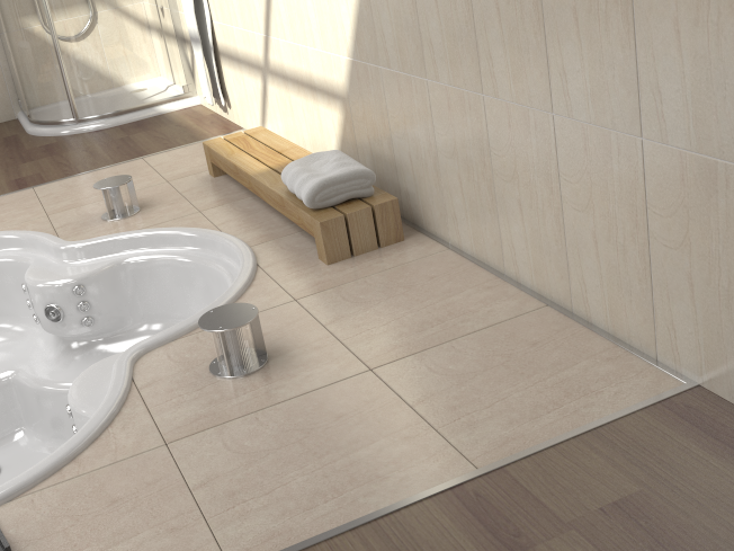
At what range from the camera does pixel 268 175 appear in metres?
3.44

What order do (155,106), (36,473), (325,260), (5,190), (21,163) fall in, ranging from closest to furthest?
1. (36,473)
2. (325,260)
3. (5,190)
4. (21,163)
5. (155,106)

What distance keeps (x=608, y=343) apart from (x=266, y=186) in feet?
4.70

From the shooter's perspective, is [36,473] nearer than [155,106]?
Yes

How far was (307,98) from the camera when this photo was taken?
12.2ft

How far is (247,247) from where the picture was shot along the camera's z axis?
3.16 m

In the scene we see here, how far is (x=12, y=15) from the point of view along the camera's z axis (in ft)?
16.6

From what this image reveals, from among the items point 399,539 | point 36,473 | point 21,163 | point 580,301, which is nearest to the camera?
point 399,539

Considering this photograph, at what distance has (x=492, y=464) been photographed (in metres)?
1.93

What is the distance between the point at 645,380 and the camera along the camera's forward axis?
83.8 inches

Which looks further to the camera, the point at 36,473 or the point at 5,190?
the point at 5,190

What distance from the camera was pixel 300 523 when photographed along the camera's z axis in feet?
6.11

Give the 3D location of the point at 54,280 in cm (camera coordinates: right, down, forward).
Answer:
(-107, 2, 337)

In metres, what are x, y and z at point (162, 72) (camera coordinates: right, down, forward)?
(-1.09, -1.08, 5.24)

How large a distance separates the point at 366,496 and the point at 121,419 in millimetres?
707

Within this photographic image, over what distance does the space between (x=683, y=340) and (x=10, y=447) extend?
248cm

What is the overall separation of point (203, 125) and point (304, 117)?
3.93 feet

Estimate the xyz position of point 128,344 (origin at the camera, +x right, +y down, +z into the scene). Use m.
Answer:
(-0.85, 0.24, 3.53)

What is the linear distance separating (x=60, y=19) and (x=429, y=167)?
9.40ft

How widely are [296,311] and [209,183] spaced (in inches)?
55.0

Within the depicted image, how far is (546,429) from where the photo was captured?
2.02 metres

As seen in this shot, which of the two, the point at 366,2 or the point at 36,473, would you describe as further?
the point at 366,2

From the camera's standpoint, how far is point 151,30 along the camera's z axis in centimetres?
515
